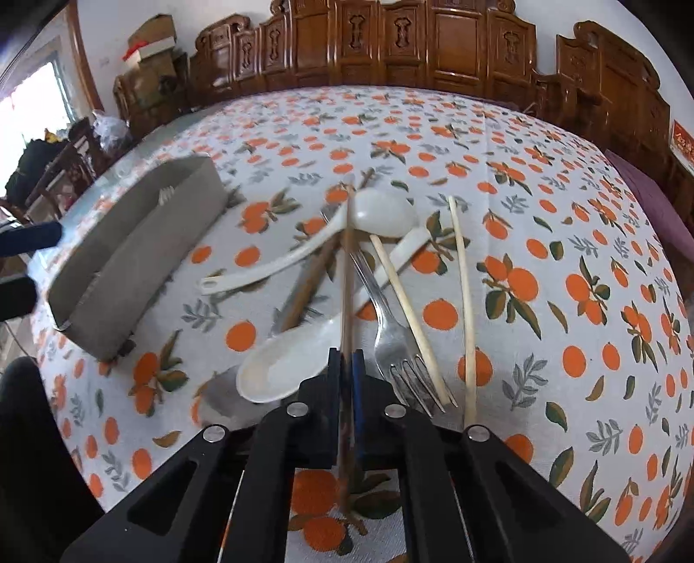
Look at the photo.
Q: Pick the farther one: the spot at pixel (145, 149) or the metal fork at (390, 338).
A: the spot at pixel (145, 149)
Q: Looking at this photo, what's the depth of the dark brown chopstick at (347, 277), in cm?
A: roughly 16.4cm
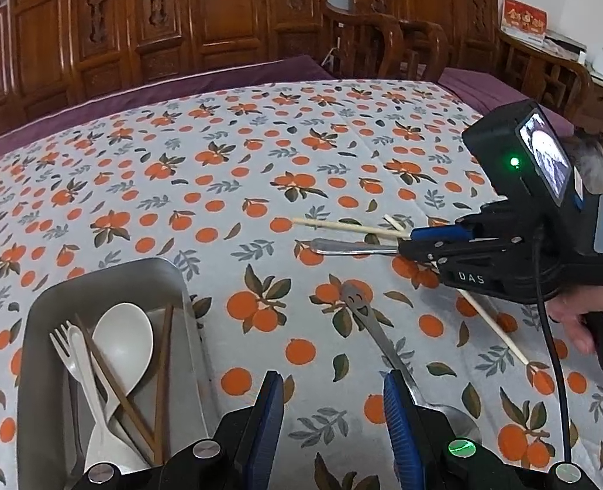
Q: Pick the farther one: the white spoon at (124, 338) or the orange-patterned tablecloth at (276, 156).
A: the orange-patterned tablecloth
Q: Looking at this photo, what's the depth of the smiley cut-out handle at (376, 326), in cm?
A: roughly 25.7cm
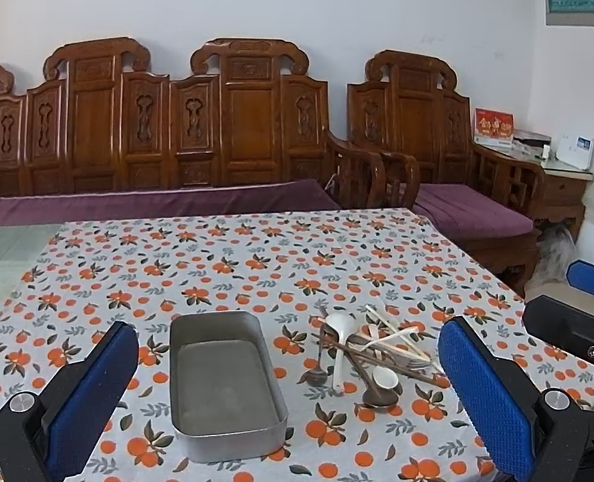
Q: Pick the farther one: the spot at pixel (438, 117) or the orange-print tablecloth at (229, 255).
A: the spot at pixel (438, 117)
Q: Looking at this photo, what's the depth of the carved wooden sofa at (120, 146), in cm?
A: roughly 144.1cm
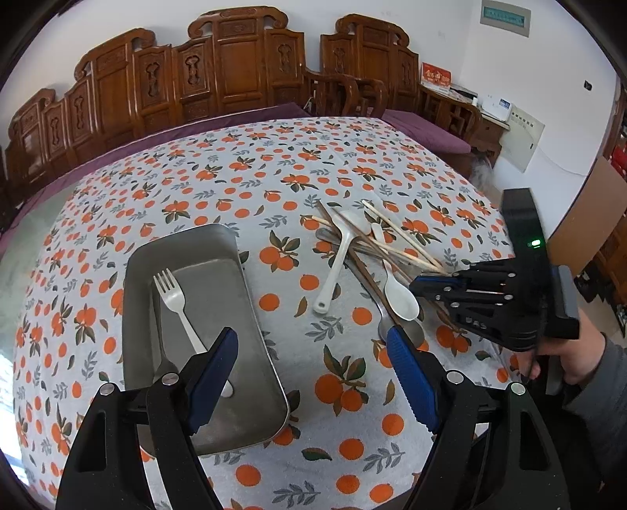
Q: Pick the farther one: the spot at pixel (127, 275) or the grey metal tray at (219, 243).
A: the grey metal tray at (219, 243)
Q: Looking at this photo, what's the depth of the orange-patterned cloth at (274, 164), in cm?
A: roughly 42.8cm
